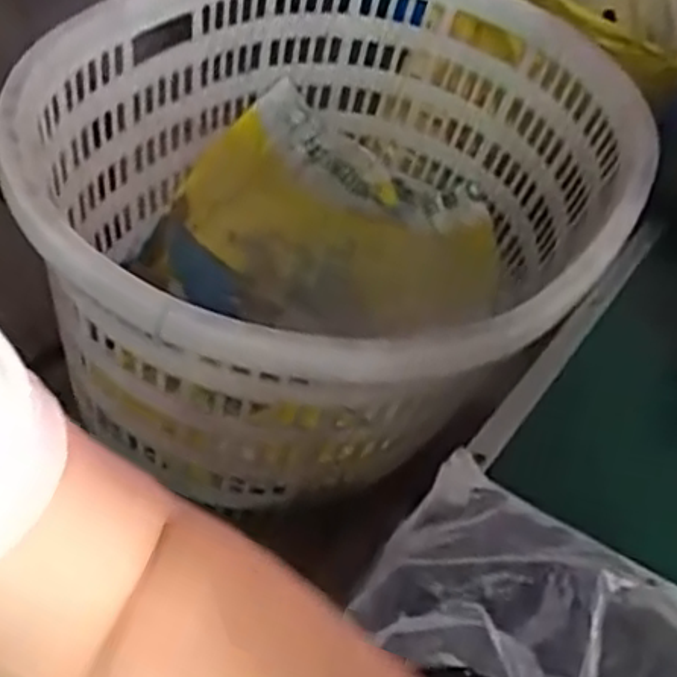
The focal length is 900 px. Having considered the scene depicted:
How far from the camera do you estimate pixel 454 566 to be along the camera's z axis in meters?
0.42

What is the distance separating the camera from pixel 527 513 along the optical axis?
46.4 centimetres

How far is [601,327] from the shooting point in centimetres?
67.8

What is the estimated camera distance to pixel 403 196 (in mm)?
1182

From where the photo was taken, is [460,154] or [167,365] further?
[460,154]

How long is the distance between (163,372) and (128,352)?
0.099ft

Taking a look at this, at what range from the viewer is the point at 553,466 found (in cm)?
74.2

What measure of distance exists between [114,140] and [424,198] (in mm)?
445

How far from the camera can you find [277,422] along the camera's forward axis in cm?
66.0

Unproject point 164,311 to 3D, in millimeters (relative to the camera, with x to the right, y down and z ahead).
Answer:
(-108, -17, 556)

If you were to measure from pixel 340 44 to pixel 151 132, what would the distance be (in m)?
0.28

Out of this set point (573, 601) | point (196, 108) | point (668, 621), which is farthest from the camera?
point (196, 108)

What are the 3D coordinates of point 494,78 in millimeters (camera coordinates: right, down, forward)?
(188, -315, 1094)

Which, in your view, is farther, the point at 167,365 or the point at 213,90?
the point at 213,90

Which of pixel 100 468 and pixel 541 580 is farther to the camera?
pixel 541 580

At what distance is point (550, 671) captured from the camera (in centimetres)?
37.0

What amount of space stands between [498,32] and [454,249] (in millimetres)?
268

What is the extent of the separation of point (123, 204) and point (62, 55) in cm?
20.9

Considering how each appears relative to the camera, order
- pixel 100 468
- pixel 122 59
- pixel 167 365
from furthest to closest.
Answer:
pixel 122 59 → pixel 167 365 → pixel 100 468

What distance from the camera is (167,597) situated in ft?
1.02

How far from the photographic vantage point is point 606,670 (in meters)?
0.41

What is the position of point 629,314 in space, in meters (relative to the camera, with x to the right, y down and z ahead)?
(0.212, -0.018, 0.669)

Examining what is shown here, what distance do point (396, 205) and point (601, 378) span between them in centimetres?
54.5
